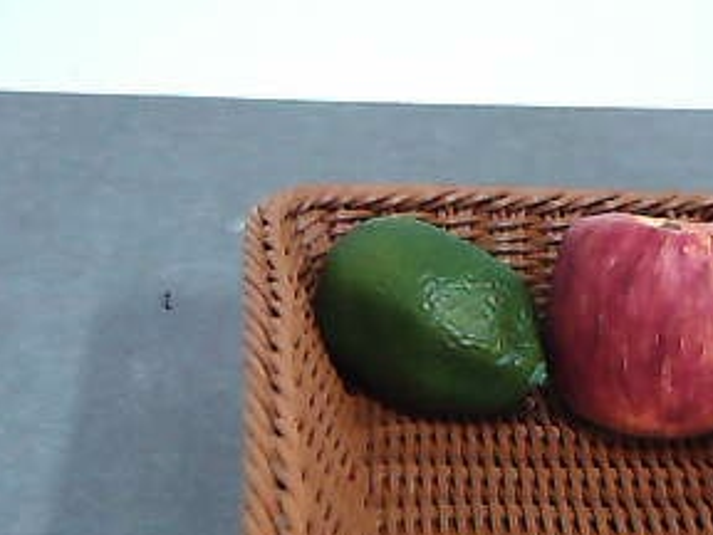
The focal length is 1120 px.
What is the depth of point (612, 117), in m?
0.715
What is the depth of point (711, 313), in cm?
33.2
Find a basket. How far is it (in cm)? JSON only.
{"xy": [367, 496], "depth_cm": 33.7}
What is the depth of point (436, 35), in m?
0.691
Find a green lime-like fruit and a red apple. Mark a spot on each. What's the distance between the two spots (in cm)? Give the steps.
Green lime-like fruit: at (427, 320), depth ≈ 35.0 cm
Red apple: at (664, 303), depth ≈ 33.1 cm
Offset in the image plane ≈ 6.9 cm
Depth offset = 35.0 - 33.1 = 1.9 cm
Straight-line distance = √(offset in the image plane² + depth offset²) = √(6.9² + 1.9²) = 7.2 cm
